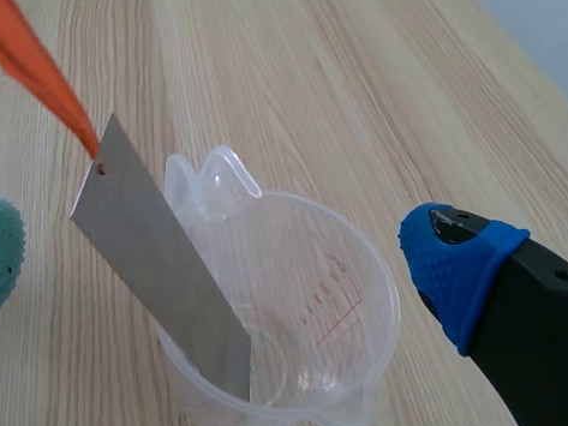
Does the camera see pixel (29,192) at a greater distance than pixel (410,207)? (yes/no)

No

Depth of pixel (201,66) from the viewer? Spell it out.

Fifteen inches

distance from pixel (121,169) to pixel (410,207)? Spell it out.

Nine inches

Out of the stiff metal strip located at (166,258) and pixel (311,370), which is closer in?

The stiff metal strip located at (166,258)

Which is farther from the spot the photo was taken from, pixel (121,169) or pixel (567,106)?

Pixel (567,106)

What's the depth to pixel (239,207)? Spell it out.

Eight inches

